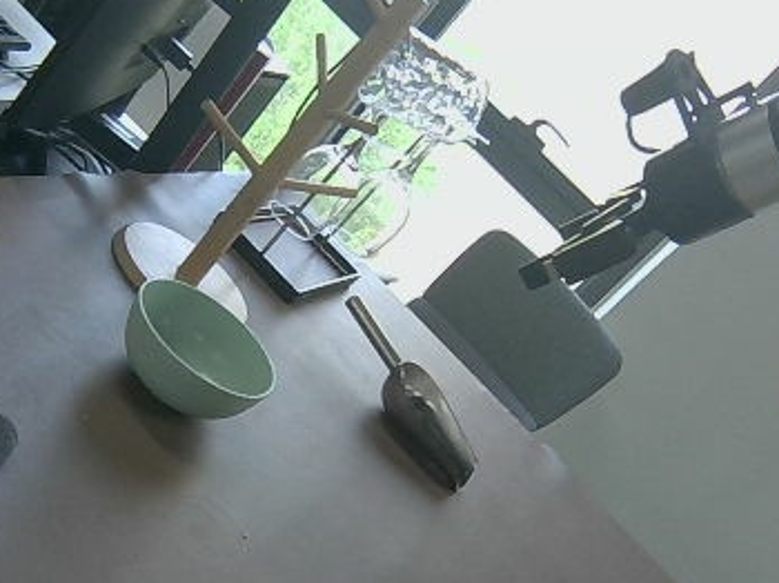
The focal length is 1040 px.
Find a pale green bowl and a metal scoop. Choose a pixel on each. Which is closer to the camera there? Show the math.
Pale green bowl: at (214, 357), depth ~ 88.6 cm
Metal scoop: at (417, 408), depth ~ 109.9 cm
Compare the depths: 88.6 < 109.9
Answer: pale green bowl
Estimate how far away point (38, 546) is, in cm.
62.2
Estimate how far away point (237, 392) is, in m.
0.796
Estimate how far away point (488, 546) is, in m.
1.060
